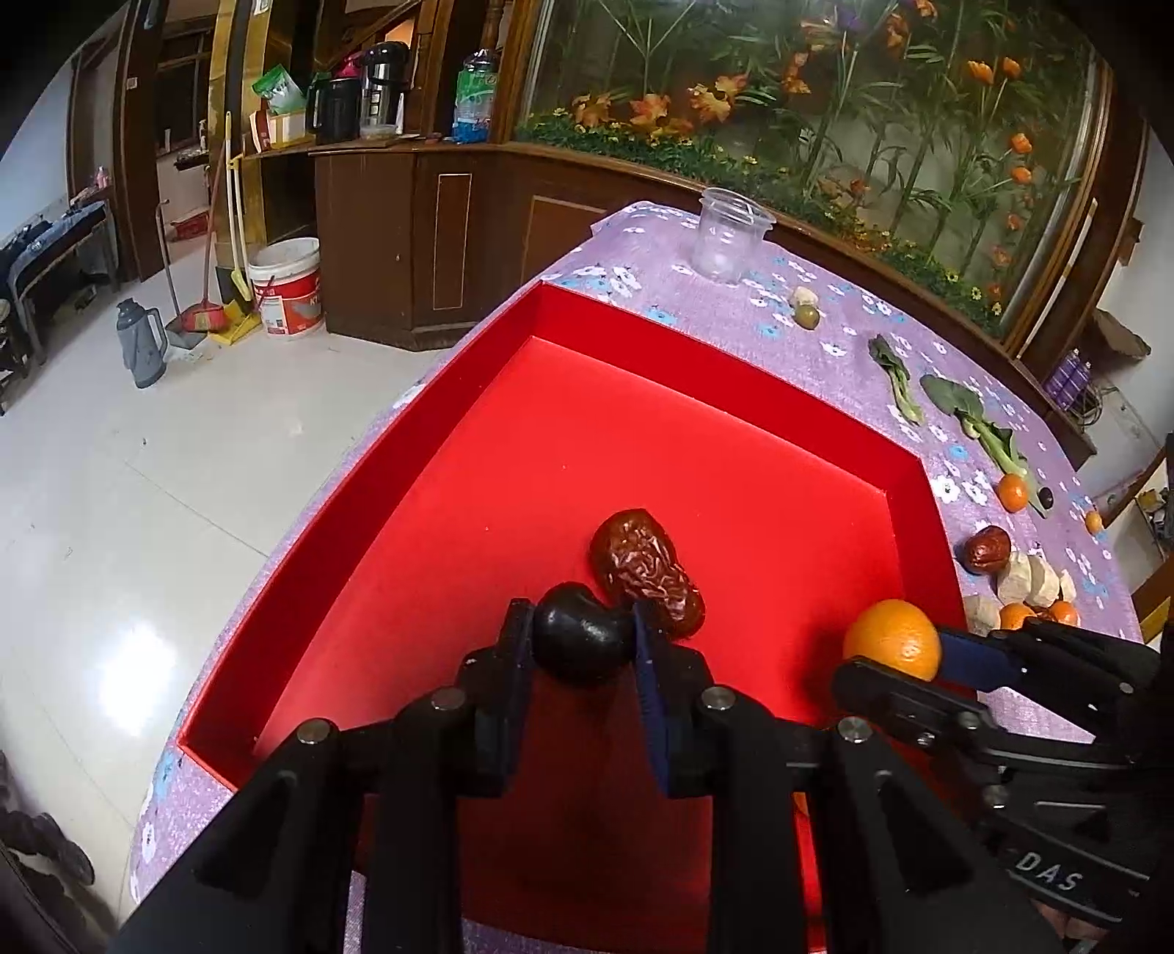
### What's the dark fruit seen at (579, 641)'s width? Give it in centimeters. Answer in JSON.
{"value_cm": 2.8}

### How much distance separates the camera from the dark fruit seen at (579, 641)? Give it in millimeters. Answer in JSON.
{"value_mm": 109}

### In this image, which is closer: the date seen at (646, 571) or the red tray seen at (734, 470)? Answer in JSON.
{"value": "date"}

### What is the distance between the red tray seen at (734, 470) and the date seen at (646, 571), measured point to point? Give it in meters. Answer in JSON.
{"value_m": 0.096}

